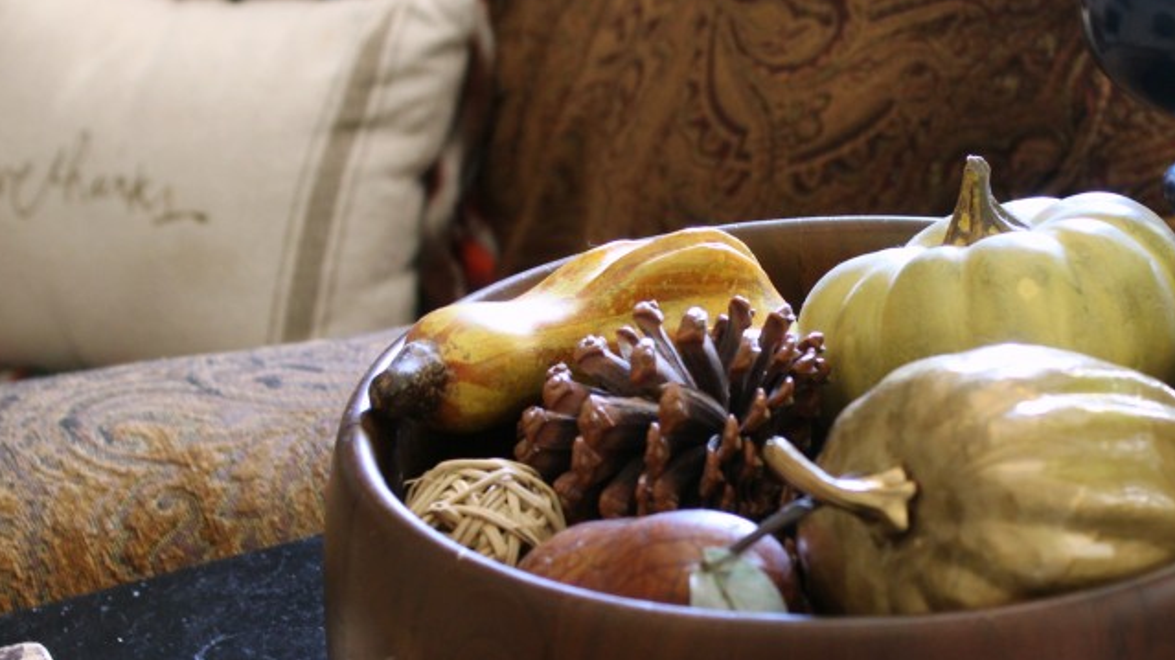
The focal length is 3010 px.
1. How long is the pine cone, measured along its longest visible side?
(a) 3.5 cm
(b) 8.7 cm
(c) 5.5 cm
b
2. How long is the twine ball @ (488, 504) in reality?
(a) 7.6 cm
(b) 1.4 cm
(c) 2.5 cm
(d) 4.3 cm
d
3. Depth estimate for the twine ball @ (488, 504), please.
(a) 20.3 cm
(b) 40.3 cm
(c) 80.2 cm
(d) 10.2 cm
c
